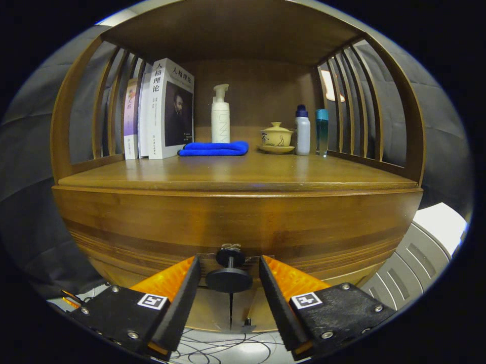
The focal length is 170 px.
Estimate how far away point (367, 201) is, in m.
0.116
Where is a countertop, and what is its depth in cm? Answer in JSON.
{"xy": [234, 174], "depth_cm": 15.9}
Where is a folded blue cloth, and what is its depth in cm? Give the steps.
Location: (214, 148)
Opposite edges: (179, 149), (248, 148)
Apparent size = √((248 − 179)² + (149 − 148)²) = 69 px
Real size ≈ 14.3 cm
Depth = focal length × real size ÷ apparent size = 170 × 14.3 ÷ 69 = 35.2 cm
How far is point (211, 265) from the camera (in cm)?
13.8
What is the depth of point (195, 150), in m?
0.325
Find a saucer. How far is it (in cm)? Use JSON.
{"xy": [276, 150], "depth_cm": 34.3}
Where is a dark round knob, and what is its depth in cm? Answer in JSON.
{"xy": [229, 273], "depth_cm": 10.0}
